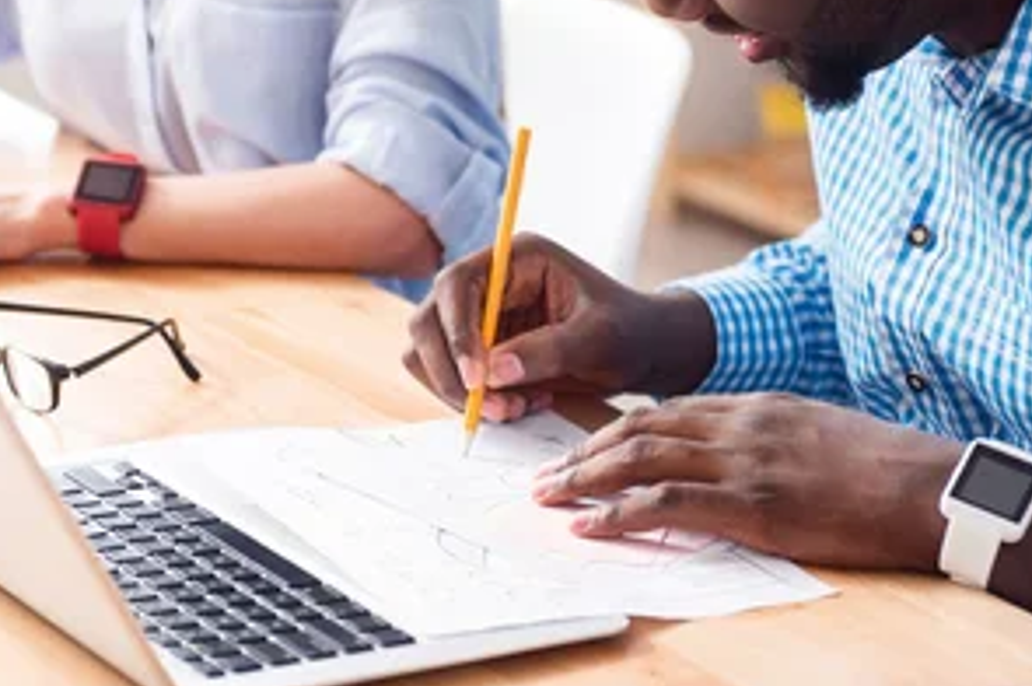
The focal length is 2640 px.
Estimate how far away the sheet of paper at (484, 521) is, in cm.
130.0
